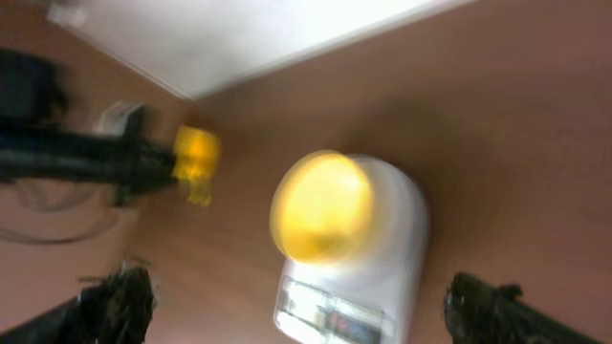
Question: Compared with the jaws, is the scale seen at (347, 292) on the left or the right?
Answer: Right.

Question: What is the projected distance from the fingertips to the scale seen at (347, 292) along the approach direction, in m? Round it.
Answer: 0.17 meters.

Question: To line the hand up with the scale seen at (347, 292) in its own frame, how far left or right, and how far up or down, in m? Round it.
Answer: 0.05 meters to the right and 0.18 meters down.

